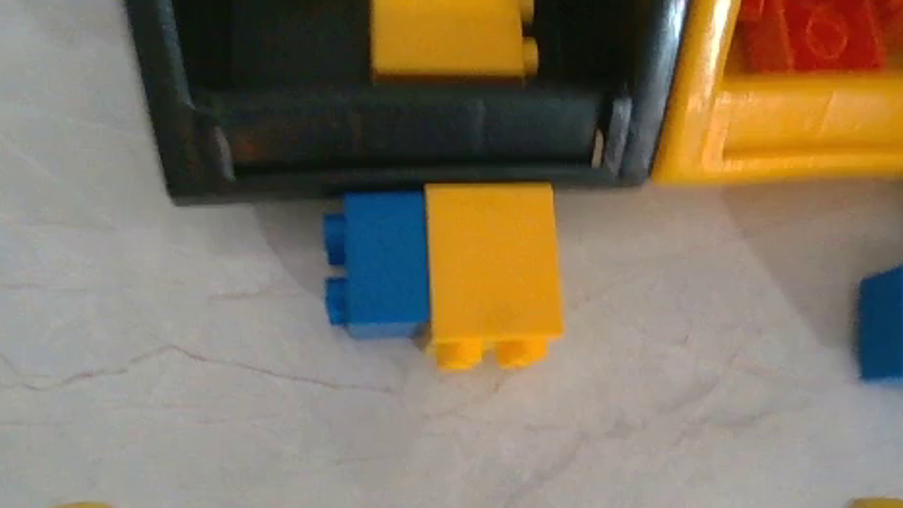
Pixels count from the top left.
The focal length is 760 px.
[INFO] the table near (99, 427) to the blue brick near (378, 265) dist: 8.4 centimeters
[INFO] direct distance the black bin near (407, 147)–the yellow brick near (495, 273): 3.7 centimeters
[INFO] the blue brick near (378, 265) width: 2.0 centimeters
